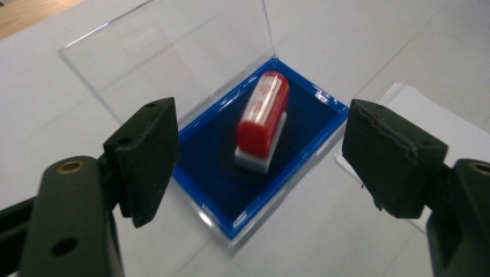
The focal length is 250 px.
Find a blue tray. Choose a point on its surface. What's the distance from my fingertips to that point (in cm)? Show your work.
Where the fingertips would meet: pixel (256, 127), depth ≈ 10.8 cm
Blue tray: pixel (231, 192), depth ≈ 16.8 cm
Forward = object depth - fingertip depth = 16.8 - 10.8 = 6.0 cm
Right of the fingertips ≈ -1.4 cm
Down from the fingertips ≈ 4.0 cm
Straight-line distance = sqrt(forward^2 + right^2 + down^2) = sqrt(6.0^2 + (-1.4)^2 + 4.0^2) = 7.3 cm
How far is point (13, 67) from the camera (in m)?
0.241
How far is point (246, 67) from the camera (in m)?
0.239
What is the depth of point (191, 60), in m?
0.243
